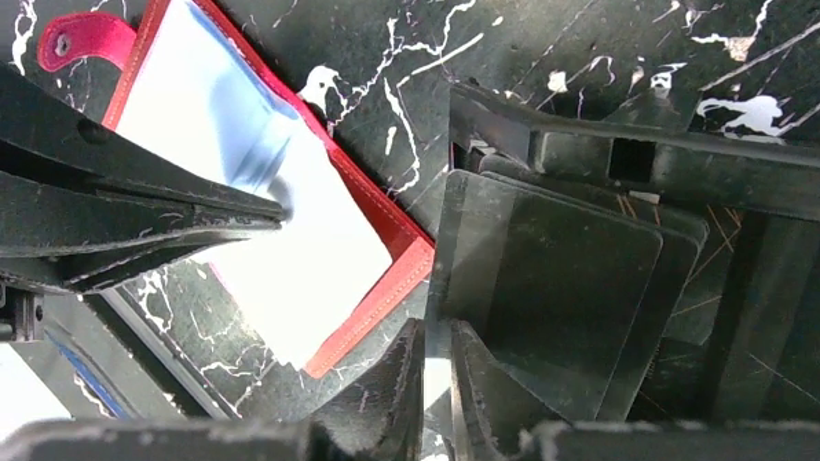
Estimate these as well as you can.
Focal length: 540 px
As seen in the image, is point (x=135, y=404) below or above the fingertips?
below
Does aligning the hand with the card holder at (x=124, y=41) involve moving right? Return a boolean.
false
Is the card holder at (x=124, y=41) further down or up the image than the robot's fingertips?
up
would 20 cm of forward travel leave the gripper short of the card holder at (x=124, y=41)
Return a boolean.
false
